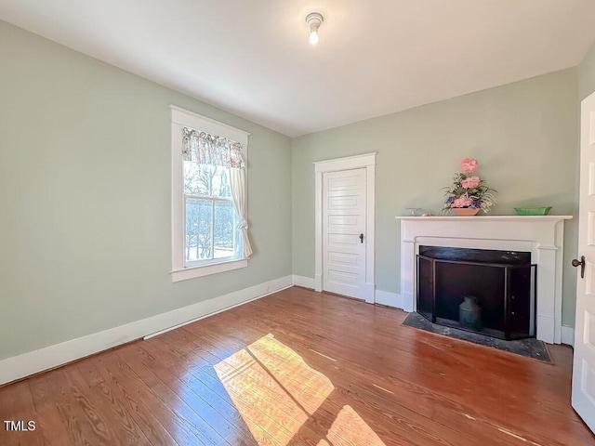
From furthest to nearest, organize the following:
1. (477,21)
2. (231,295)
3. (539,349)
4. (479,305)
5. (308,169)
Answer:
(308,169) → (231,295) → (479,305) → (539,349) → (477,21)

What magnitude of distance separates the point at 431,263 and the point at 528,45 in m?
2.24

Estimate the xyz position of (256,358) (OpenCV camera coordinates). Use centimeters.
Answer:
(-38, 123, 223)

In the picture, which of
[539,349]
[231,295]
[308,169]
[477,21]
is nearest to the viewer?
[477,21]

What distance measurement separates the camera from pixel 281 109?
11.0ft

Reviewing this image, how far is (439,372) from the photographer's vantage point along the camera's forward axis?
2.03 m

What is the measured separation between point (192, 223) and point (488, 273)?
351 cm

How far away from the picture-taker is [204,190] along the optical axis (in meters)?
3.19

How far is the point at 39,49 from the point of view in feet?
6.56

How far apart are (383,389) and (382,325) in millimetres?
1155

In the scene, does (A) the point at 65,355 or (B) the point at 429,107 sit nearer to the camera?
(A) the point at 65,355

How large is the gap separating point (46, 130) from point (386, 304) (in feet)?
13.7

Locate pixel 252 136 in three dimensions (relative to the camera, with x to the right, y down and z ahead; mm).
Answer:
(-697, -1343, 3799)

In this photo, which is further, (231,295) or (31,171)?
(231,295)

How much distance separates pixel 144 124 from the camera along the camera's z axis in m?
2.61

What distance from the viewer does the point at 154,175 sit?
269 cm

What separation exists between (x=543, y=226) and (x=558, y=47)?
1.61 meters

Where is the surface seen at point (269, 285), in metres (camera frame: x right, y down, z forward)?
(-0.47, 1.05, 4.11)

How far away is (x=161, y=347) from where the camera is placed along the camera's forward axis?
2.42 meters

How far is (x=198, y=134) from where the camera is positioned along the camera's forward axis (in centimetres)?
305

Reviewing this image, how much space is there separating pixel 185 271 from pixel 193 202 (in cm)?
86

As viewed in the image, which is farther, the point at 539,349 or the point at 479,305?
the point at 479,305

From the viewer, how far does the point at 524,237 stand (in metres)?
2.56
